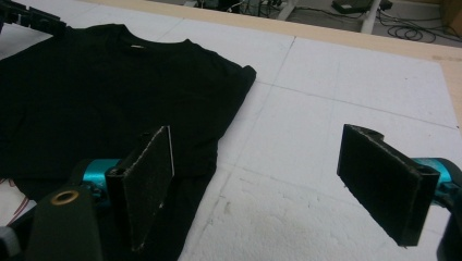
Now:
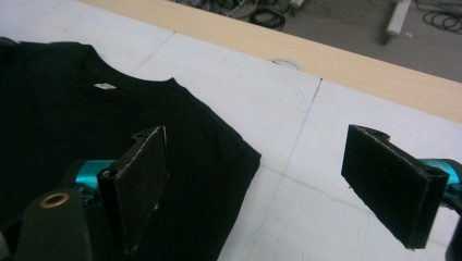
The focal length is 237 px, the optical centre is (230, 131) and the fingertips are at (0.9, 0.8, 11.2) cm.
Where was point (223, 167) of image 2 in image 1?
[230, 79]
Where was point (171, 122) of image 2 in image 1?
[189, 60]
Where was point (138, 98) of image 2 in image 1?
[164, 51]
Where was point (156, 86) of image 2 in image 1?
[175, 45]
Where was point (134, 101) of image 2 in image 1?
[161, 53]
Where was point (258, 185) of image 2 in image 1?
[256, 90]
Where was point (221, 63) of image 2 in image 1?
[221, 32]
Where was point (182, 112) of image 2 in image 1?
[197, 55]
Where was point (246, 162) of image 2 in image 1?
[246, 74]
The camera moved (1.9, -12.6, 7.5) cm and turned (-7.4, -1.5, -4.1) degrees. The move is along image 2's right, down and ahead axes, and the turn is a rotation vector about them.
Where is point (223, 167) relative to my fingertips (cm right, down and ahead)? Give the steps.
Match in image 1: (230, 79)
Lens distortion: small
Without the rotation = (230, 79) rotated by (7.4, 1.5, 4.1) degrees = (241, 46)
Disparity in y = 46 - 167 = -121 px
Pixels from centre = 46 - 131 = -85 px
Depth = (focal length · move down - pixels from centre · move ahead) / disparity = (237 · (-12.6) - (-85) · 7.5) / (-121) = (-2986.2 - (-637.5)) / (-121) = -2348.7 / (-121) = 19.4 cm
Right of the camera = (x - centre x) · depth / focal length = (223 - 230) · 19.4 / 237 = -0.6 cm
Down from the camera = (y - centre y) · depth / focal length = (167 - 131) · 19.4 / 237 = 2.9 cm
From the fingertips = (right, down, depth) - fingertips = (-0.6, 2.9, 19.4) - (0.9, 0.8, 11.2) = (-1.5, 2.1, 8.2) cm
Between the fingers? no
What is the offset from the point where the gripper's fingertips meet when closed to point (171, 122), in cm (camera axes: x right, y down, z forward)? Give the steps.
Match in image 1: (189, 60)
Lens distortion: small
Without the rotation = (189, 60) rotated by (7.4, 1.5, 4.1) degrees = (200, 23)
Disparity in y = 23 - 122 = -99 px
Pixels from centre = 23 - 131 = -108 px
Depth = (focal length · move down - pixels from centre · move ahead) / disparity = (237 · (-12.6) - (-108) · 7.5) / (-99) = (-2986.2 - (-810)) / (-99) = -2176.2 / (-99) = 22.0 cm
Right of the camera = (x - centre x) · depth / focal length = (171 - 230) · 22.0 / 237 = -5.5 cm
Down from the camera = (y - centre y) · depth / focal length = (122 - 131) · 22.0 / 237 = -0.8 cm
From the fingertips = (right, down, depth) - fingertips = (-5.5, -0.8, 22.0) - (0.9, 0.8, 11.2) = (-6.4, -1.6, 10.8) cm
Between the fingers? no
